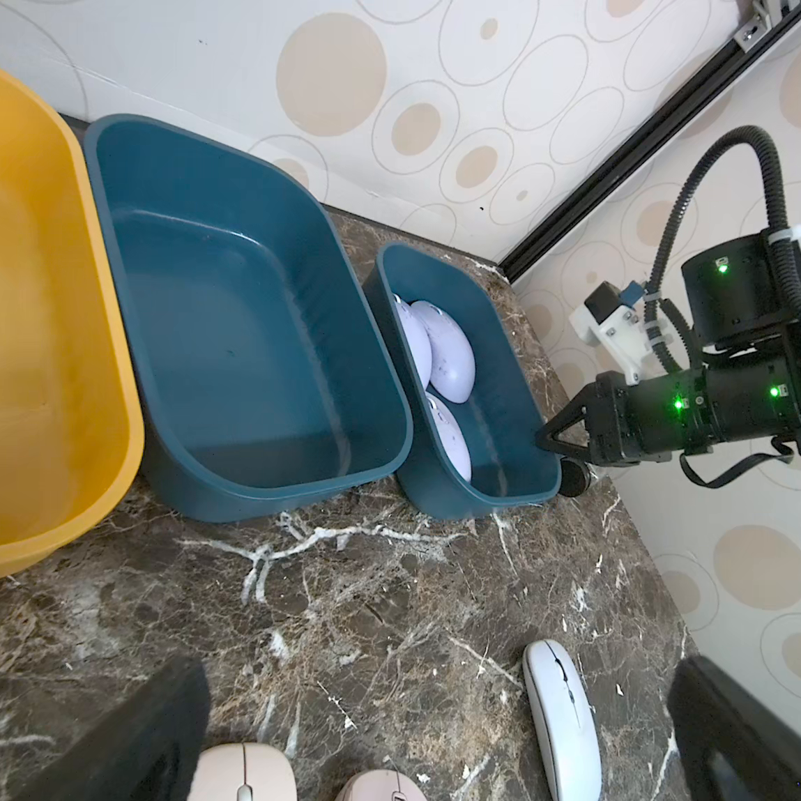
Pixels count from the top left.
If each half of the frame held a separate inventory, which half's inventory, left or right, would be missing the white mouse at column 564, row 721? left
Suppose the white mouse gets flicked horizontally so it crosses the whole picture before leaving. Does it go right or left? left
